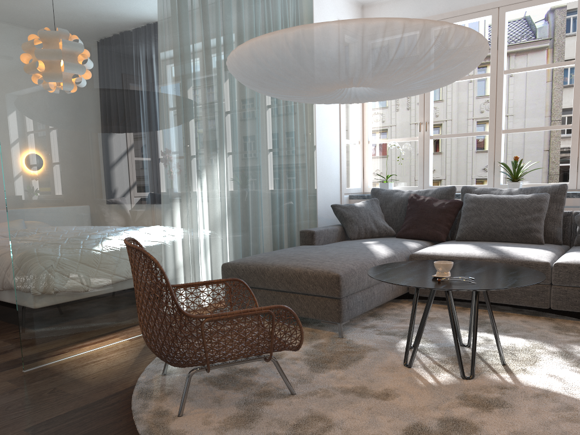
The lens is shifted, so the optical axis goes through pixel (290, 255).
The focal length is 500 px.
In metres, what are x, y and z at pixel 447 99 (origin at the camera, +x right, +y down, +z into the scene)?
(18.68, -18.51, 59.51)

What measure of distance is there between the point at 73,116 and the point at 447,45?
1987 mm

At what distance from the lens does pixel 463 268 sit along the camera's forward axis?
8.59ft

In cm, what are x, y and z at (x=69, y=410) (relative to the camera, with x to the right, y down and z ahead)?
(-95, 67, 215)

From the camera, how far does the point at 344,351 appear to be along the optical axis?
2.77 metres

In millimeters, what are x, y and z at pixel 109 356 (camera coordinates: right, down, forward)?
(-1018, 572, 2827)

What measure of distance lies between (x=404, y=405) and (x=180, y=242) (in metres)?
1.97

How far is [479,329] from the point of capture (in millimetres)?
3112

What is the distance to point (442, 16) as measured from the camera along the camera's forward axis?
15.8ft

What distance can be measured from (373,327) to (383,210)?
1.73 m

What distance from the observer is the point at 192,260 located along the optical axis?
3.54m

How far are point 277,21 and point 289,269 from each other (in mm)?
2264

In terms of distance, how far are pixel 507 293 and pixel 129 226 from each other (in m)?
2.49

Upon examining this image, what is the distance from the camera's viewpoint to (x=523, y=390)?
2.19 m

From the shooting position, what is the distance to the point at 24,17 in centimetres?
252

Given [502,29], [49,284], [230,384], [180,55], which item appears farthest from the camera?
[502,29]

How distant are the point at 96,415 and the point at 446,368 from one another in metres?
1.64

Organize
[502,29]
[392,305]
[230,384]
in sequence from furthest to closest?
[502,29], [392,305], [230,384]

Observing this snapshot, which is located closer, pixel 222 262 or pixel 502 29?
pixel 222 262

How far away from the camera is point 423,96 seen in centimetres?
503

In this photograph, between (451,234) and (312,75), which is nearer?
(312,75)

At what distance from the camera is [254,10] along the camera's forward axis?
3.92 m
